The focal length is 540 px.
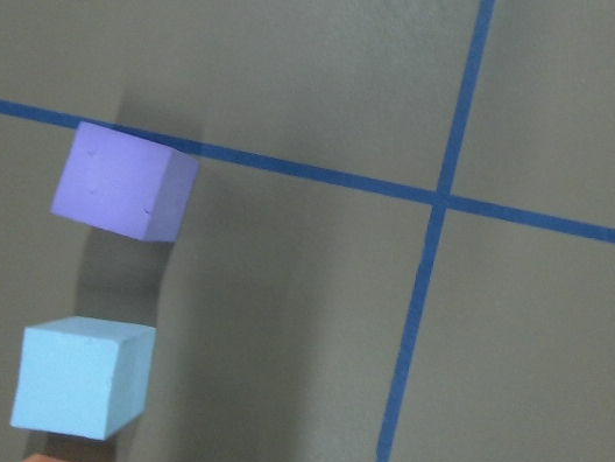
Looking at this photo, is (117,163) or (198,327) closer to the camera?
(117,163)

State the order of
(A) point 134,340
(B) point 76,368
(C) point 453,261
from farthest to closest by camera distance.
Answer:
(C) point 453,261, (A) point 134,340, (B) point 76,368

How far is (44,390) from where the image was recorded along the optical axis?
1.014 feet

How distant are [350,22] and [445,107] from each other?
0.09m

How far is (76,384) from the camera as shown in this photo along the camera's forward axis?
1.012 ft

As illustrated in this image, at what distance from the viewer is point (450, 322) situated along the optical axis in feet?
1.18

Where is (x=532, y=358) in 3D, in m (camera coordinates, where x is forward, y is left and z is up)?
(0.353, -0.150, -0.085)

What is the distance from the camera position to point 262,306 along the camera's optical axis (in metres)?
0.37

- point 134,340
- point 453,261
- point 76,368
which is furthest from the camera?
point 453,261

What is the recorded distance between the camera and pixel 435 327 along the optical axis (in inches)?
14.15

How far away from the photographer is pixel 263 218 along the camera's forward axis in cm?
37.2

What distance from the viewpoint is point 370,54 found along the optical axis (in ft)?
1.21

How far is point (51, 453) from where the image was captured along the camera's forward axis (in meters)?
0.38

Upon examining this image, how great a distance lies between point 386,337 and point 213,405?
0.13m

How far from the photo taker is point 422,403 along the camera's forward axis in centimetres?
35.9

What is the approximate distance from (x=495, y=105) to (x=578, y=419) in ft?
0.71

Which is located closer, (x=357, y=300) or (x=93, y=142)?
(x=93, y=142)

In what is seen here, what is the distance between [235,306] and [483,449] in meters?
0.19

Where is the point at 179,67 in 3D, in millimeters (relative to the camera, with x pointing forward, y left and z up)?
(380, 90, 115)

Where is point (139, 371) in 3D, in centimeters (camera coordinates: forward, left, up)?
(35.0, 10.8, -9.0)

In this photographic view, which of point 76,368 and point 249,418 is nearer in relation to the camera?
point 76,368

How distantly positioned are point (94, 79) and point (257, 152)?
0.13 metres

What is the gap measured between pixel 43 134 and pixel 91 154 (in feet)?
0.31
